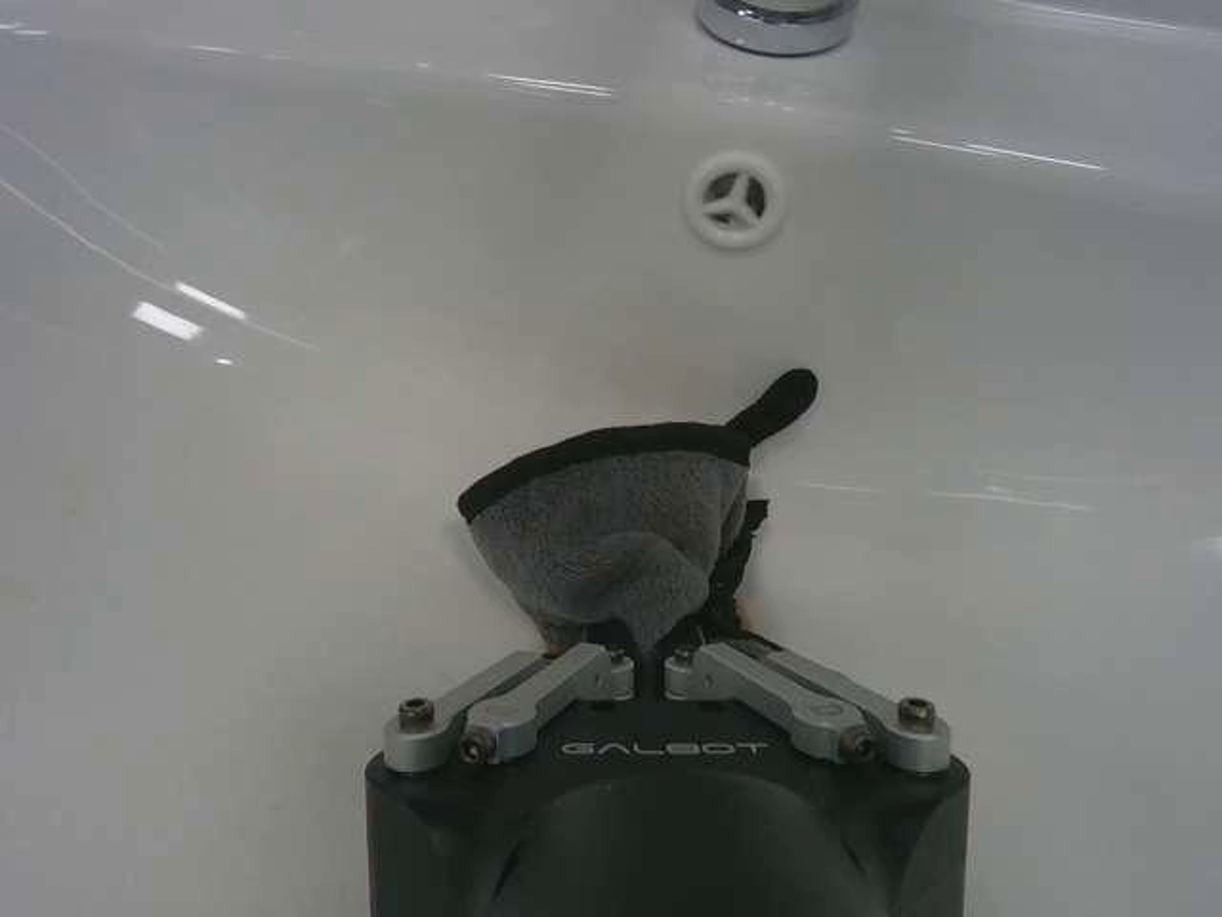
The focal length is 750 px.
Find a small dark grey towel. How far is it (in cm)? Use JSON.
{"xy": [604, 526], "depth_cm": 19.6}
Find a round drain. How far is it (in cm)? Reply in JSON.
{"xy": [736, 199], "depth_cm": 21.0}
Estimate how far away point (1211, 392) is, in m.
0.215
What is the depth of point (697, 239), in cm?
21.9
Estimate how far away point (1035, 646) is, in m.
0.226
